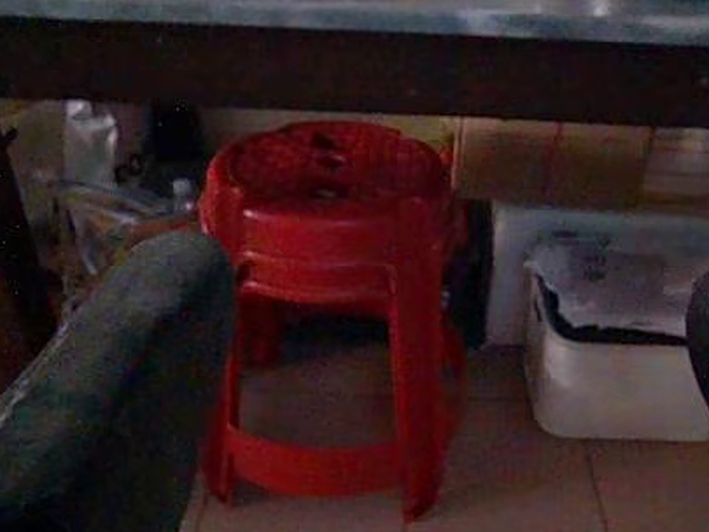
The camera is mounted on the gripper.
the red stool at x=328, y=291 camera depth = 79.9 cm
farther from viewpoint the surface at x=517, y=254 vs the surface at x=582, y=364 = The surface at x=517, y=254
the surface at x=202, y=4 rearward offset from the surface at x=51, y=350 = 46.3 cm
